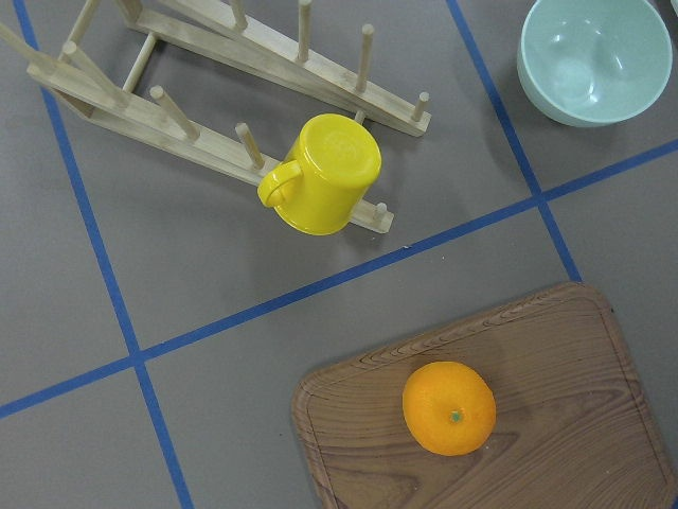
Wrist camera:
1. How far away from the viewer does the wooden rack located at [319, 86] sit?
45.1 centimetres, roughly.
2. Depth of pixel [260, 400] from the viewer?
43.9 centimetres.
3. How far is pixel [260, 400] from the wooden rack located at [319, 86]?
Straight line: 28.9 centimetres.
